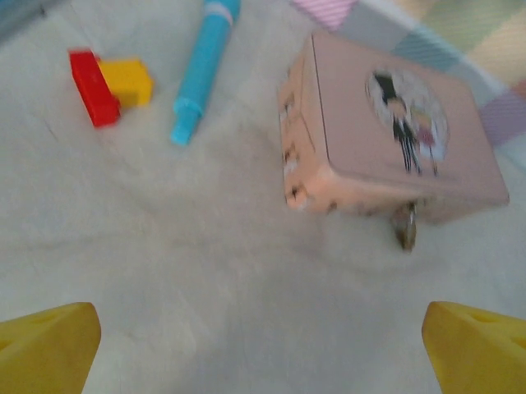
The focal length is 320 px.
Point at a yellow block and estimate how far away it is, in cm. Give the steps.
Pixel: (127, 82)
Opposite edges: (109, 88), (146, 70)
Size in pixels = sqrt((146 - 109)^2 + (88 - 70)^2) = 41 px
Real size ≈ 3.9 cm
Distance = focal length * real size / size in pixels = 320 * 3.9 / 41 = 30.4 cm
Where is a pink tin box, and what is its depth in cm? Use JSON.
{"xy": [386, 123], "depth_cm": 32.5}
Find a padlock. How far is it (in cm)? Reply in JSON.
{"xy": [405, 226], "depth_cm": 37.2}
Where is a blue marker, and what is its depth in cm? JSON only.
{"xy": [204, 70], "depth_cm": 33.1}
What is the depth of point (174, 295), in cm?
26.9
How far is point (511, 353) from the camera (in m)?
0.063
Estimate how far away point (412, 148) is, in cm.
32.6
